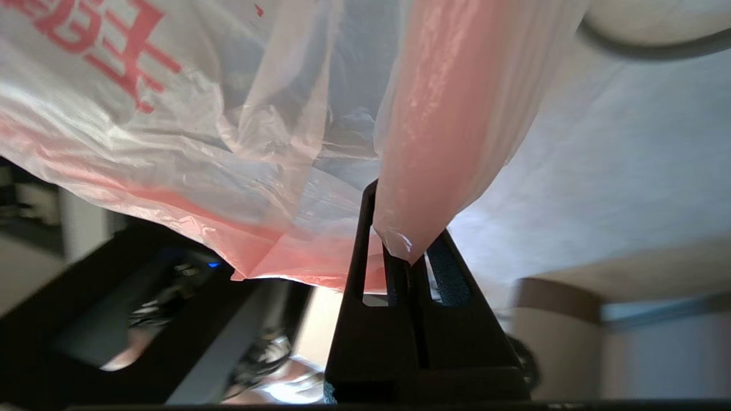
Please report the distance between the lens and pixel (598, 109).
approximately 22.9 inches
Please report the distance between the lens and pixel (593, 353).
approximately 40.4 inches
Please report the distance between the lens and pixel (512, 273).
approximately 45.8 inches
Please report the distance between the lens and pixel (77, 323).
approximately 12.8 inches
